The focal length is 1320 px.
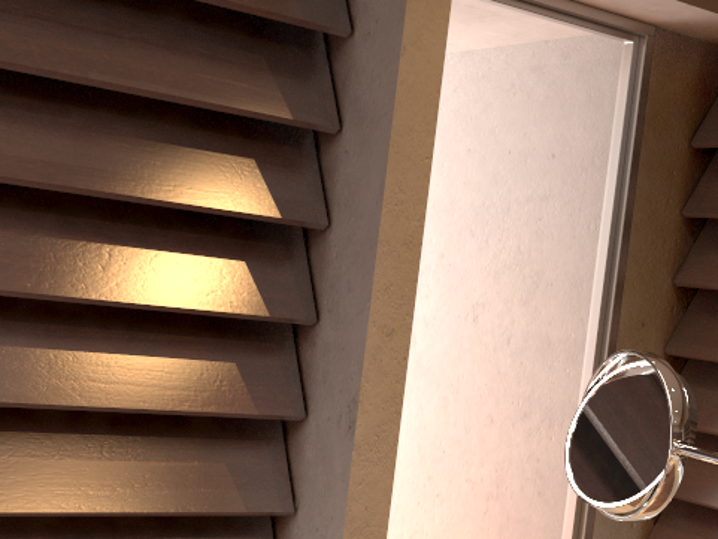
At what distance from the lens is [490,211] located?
3268mm

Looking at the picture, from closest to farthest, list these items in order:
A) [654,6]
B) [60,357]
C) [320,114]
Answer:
[60,357] → [320,114] → [654,6]

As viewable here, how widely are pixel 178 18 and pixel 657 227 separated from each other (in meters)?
1.57

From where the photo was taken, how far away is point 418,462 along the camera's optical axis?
10.5 feet

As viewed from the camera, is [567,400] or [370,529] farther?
[567,400]

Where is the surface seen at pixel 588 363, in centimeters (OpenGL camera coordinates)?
(61, -25, -347)

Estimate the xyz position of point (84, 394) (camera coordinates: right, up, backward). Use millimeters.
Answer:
(-485, -223, -2379)

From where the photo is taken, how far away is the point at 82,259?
2.39 m

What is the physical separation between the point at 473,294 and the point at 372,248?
2.70 feet

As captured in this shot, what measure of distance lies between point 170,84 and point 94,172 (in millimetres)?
214

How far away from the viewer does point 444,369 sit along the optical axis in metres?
3.22

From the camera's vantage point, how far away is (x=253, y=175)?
2.57 meters

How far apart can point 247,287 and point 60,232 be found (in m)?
0.37

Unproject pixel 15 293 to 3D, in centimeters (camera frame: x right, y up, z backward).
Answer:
(-58, -4, -230)

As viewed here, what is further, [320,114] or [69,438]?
[320,114]

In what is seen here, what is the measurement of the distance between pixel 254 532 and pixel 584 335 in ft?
3.92

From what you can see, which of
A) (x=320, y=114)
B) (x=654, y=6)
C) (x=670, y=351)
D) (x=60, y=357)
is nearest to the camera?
(x=60, y=357)

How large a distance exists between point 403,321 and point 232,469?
1.45ft

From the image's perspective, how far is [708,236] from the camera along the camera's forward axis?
3.57 meters

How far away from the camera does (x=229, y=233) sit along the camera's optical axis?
2592mm

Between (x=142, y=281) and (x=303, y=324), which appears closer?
(x=142, y=281)

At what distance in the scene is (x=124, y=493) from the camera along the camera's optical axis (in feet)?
7.99

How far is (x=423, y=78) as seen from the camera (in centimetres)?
250
